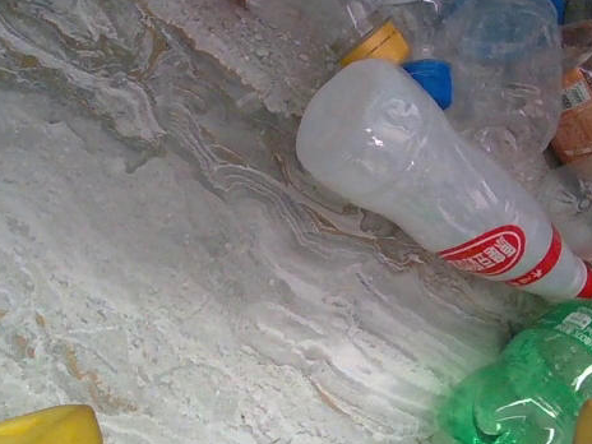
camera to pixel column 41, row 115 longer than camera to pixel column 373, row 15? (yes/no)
no

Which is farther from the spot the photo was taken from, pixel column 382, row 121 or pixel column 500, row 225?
pixel column 500, row 225

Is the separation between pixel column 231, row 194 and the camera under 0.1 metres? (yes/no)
no

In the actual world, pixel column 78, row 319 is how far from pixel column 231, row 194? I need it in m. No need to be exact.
0.08

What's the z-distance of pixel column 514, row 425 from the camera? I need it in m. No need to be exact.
0.21

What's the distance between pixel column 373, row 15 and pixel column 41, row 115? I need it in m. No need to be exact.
0.14

